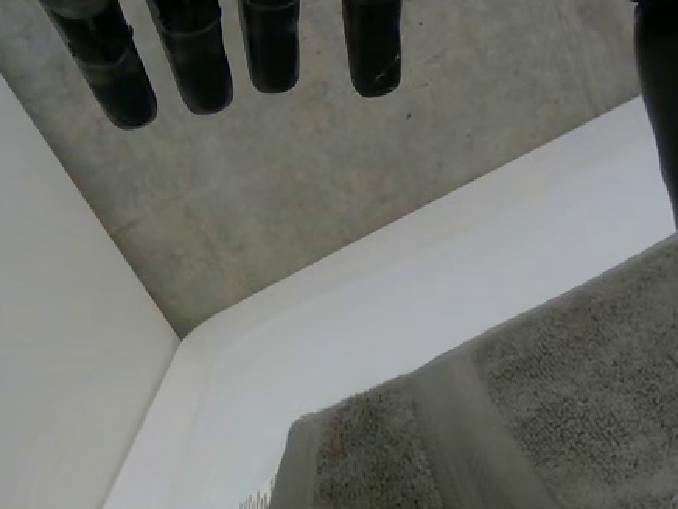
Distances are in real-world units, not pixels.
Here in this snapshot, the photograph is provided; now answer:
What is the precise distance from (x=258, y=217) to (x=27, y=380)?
325mm

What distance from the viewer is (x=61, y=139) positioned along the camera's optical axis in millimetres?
674

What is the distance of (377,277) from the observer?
573 millimetres

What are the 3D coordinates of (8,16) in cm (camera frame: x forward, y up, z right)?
(64.1, 23.5, -32.6)

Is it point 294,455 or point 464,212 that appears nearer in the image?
point 294,455

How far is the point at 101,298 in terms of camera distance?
1.967 ft

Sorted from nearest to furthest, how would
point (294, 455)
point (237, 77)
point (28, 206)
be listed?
point (294, 455)
point (28, 206)
point (237, 77)

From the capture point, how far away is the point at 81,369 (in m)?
0.50

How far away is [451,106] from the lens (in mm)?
684

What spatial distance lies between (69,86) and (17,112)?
0.188ft

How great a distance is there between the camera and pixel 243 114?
67.6 cm

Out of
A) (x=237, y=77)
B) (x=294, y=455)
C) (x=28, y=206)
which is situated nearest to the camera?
(x=294, y=455)

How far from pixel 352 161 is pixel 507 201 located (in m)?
0.19

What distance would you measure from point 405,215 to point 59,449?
0.43 meters

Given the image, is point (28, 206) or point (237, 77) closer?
point (28, 206)

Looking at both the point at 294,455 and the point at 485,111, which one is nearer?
the point at 294,455

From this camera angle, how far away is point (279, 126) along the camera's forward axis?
681 mm

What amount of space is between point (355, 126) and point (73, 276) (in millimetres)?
325

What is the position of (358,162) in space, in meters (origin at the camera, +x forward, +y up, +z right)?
(0.695, 0.103, 0.023)

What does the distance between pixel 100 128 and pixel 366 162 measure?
0.936 ft

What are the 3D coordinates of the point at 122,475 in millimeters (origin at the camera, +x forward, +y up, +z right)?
(462, -166, -162)

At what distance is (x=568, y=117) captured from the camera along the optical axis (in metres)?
0.69

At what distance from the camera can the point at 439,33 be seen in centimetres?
66.3
